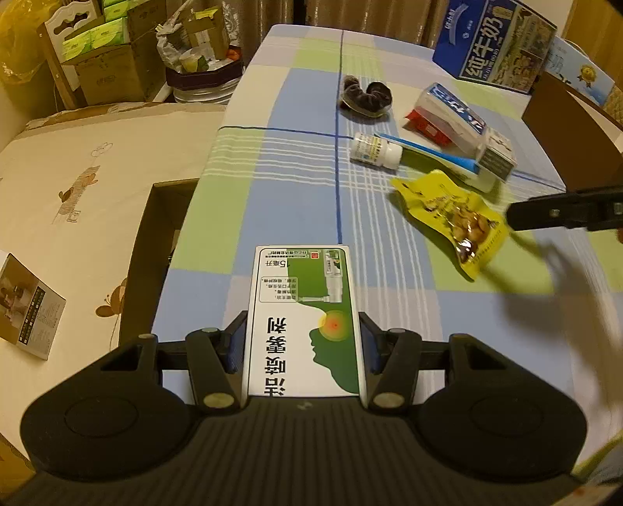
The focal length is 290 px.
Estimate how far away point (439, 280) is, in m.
0.201
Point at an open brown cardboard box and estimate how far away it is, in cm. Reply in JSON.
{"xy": [156, 249], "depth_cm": 41.0}
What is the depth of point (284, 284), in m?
0.146
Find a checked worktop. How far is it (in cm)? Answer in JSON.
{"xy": [249, 202], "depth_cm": 23.0}
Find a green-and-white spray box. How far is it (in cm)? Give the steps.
Location: (304, 319)
Endpoints: (246, 324), (359, 324)
Span in the image = 359 − 246 = 113 px
Real span ≈ 5.3 cm
Depth = focal length × real span ÷ span in the image = 290 × 5.3 ÷ 113 = 13.6 cm
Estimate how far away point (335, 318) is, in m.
0.136
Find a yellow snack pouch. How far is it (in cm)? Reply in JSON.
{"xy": [452, 218], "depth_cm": 21.7}
